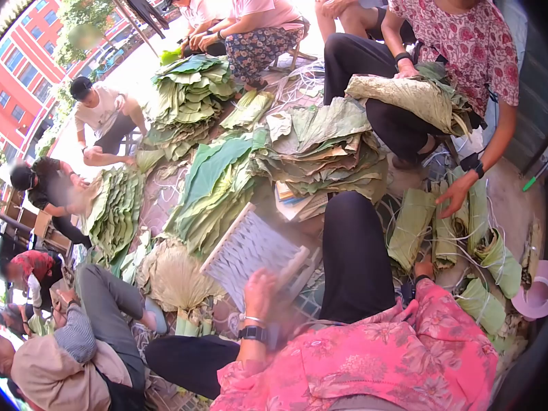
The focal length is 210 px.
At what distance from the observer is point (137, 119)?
3.981ft

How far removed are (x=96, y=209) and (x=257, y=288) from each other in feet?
3.541

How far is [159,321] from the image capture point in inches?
28.88

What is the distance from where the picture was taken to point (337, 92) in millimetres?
714

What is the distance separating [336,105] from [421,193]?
0.428 meters

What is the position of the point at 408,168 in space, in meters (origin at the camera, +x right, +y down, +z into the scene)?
(0.553, -0.146, 0.725)

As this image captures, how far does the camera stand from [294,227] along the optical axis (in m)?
0.789

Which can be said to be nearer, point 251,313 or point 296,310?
point 251,313

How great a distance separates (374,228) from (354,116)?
1.248 ft

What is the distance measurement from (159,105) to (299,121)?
0.902m

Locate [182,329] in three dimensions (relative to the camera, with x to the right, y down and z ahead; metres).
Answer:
(-0.356, 0.501, 0.675)

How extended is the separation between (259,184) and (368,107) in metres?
0.456

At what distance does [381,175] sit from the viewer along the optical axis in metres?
0.590

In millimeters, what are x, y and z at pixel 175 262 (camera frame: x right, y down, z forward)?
(-427, 253, 826)

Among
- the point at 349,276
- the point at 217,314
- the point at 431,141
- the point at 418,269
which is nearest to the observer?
the point at 349,276

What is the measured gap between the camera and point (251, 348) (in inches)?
15.07

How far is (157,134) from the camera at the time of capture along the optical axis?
1.094 metres

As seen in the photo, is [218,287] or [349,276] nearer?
[349,276]

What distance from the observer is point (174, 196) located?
1071mm

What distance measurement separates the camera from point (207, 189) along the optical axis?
2.373 ft

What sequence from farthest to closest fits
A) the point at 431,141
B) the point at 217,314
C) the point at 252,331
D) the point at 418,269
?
1. the point at 217,314
2. the point at 431,141
3. the point at 418,269
4. the point at 252,331

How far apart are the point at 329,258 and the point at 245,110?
96.2 centimetres

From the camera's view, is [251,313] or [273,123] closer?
[251,313]
